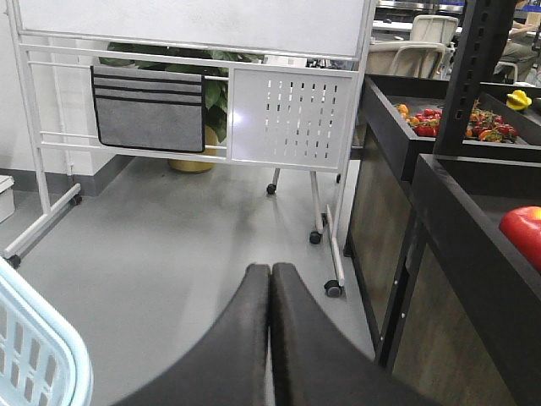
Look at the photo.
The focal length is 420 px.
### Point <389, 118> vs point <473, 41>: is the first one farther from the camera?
Yes.

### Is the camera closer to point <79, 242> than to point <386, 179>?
No.

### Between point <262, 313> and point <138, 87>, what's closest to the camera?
Point <262, 313>.

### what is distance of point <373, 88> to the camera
4.4 ft.

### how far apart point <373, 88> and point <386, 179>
1.0 ft.

